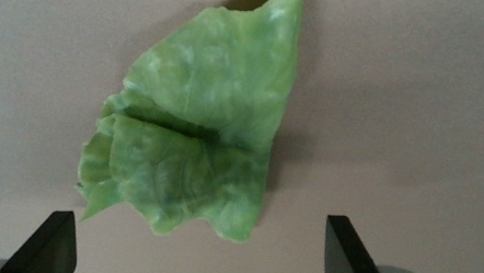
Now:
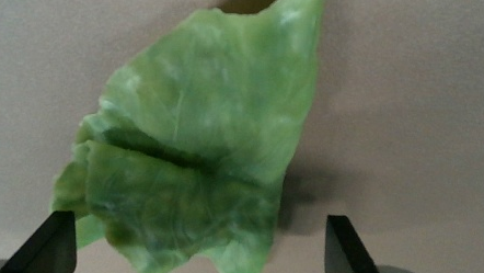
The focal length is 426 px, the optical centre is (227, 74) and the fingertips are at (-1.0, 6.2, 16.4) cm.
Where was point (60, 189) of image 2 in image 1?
[87, 155]
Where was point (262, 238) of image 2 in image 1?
[253, 198]
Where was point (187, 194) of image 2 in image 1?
[193, 159]
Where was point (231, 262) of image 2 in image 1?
[227, 221]
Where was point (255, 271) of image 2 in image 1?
[247, 229]
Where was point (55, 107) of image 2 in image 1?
[84, 89]
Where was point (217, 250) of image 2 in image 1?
[215, 210]
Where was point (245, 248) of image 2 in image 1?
[239, 207]
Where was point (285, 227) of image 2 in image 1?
[272, 188]
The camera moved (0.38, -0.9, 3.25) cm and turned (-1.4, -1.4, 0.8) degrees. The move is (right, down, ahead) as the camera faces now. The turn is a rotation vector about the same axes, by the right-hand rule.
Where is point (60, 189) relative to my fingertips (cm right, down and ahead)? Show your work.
Match in image 1: (87, 155)
Lens distortion: small
Without the rotation = (87, 155) rotated by (1.4, 1.4, -0.8) degrees = (100, 146)
Shift in y = 146 − 189 = -43 px
Pixels from centre = 146 − 74 = 72 px
Depth = (focal length × move down − pixels from centre × move ahead) ÷ shift = (426 × (-0.9) − 72 × 3.25) ÷ (-43) = (-383.4 − 234) ÷ (-43) = -617.4 ÷ (-43) = 14.4 cm
Right of the camera = (x − centre x) × depth ÷ focal length = (60 − 227) × 14.4 ÷ 426 = -5.6 cm
Down from the camera = (y − centre y) × depth ÷ focal length = (189 − 74) × 14.4 ÷ 426 = 3.9 cm
Offset = (right, down, depth) − fingertips = (-5.6, 3.9, 14.4) − (-1.0, 6.2, 16.4) = (-4.6, -2.3, -2.0) cm
Between the fingers? no
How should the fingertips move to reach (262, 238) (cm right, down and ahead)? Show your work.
Match in image 1: (253, 198)
Lens distortion: small
Without the rotation = (253, 198) rotated by (1.4, 1.4, -0.8) degrees = (265, 187)
Shift in y = 187 − 238 = -51 px
Pixels from centre = 187 − 74 = 113 px
Depth = (focal length × move down − pixels from centre × move ahead) ÷ shift = (426 × (-0.9) − 113 × 3.25) ÷ (-51) = (-383.4 − 367.25) ÷ (-51) = -750.65 ÷ (-51) = 14.7 cm
Right of the camera = (x − centre x) × depth ÷ focal length = (262 − 227) × 14.7 ÷ 426 = 1.2 cm
Down from the camera = (y − centre y) × depth ÷ focal length = (238 − 74) × 14.7 ÷ 426 = 5.7 cm
Offset = (right, down, depth) − fingertips = (1.2, 5.7, 14.7) − (-1.0, 6.2, 16.4) = (2.2, -0.5, -1.7) cm
Between the fingers? maybe
